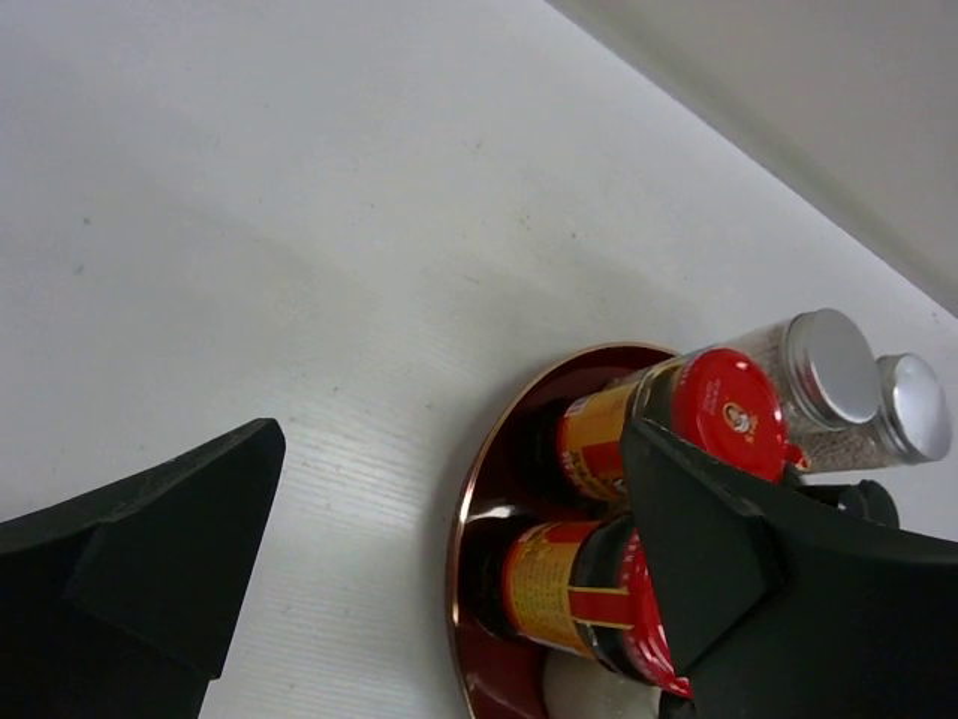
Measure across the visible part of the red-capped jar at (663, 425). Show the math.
True size ≈ 12.1 cm
Endpoints: (540, 440), (781, 411)
Size in the image = √((781 - 540)² + (440 - 411)²) = 243 px
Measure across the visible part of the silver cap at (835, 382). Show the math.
True size ≈ 5.5 cm
Endpoints: (812, 312), (849, 425)
Size in the image = √((849 - 812)² + (425 - 312)²) = 119 px
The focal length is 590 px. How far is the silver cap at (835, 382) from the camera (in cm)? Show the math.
Depth = focal length · true size / size in the image = 590 · 5.5 / 119 = 27.3 cm
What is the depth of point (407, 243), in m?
0.355
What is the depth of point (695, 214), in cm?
50.1
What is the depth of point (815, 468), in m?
0.339
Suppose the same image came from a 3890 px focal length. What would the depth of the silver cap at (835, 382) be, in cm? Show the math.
Depth = focal length · true size / size in the image = 3890 · 5.5 / 119 = 179.8 cm
